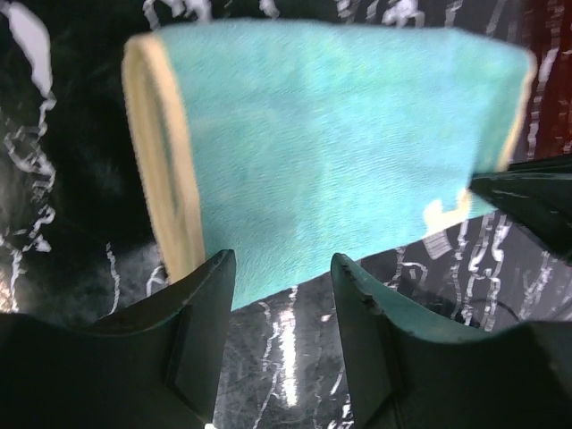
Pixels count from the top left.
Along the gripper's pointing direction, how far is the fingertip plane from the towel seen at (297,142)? 4.8 cm
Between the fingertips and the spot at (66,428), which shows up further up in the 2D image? the fingertips
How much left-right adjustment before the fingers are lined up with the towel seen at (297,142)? right 0.6 cm
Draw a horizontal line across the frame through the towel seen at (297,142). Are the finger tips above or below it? below
